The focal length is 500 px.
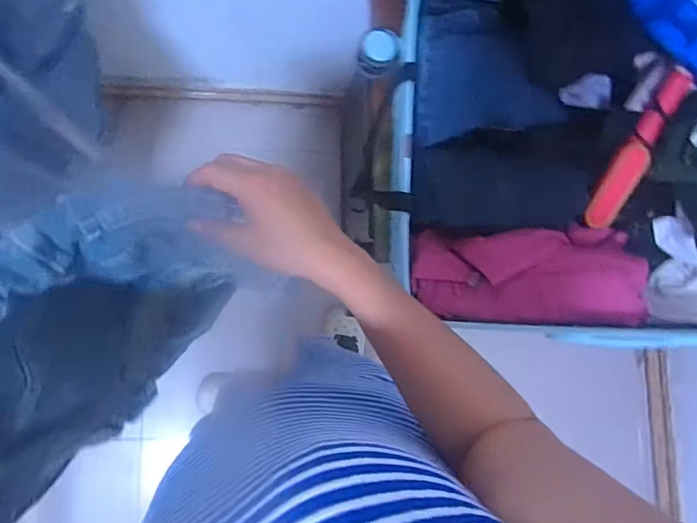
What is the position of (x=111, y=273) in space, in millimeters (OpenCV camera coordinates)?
(-215, 11, 452)

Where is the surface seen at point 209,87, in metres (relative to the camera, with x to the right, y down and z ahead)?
(-0.381, -0.479, 1.354)

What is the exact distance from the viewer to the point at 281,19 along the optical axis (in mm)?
1293

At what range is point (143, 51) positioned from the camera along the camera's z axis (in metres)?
1.208

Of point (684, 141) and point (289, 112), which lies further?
point (289, 112)

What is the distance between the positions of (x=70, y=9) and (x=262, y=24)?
0.594 metres

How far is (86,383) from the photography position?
46.1 cm

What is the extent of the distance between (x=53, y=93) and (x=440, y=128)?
0.711 m

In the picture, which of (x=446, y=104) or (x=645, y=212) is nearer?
(x=446, y=104)

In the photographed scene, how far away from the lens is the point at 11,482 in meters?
0.376

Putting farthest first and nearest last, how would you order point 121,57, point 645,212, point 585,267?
point 121,57, point 645,212, point 585,267

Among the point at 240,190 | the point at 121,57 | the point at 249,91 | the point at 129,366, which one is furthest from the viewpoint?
the point at 249,91

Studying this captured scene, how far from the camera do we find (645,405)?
1.541 m

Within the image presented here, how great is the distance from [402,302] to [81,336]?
0.286 meters

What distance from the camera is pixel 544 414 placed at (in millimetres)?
1741

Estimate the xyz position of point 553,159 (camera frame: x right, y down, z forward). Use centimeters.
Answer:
(30.8, -15.3, 74.5)

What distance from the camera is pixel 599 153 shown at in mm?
729

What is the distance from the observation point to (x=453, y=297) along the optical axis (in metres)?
0.638

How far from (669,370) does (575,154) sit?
42.28 inches

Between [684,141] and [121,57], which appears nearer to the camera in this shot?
[684,141]

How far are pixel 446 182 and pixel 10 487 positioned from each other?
0.547 m

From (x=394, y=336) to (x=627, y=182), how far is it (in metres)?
0.501

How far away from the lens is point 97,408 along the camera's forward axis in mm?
502
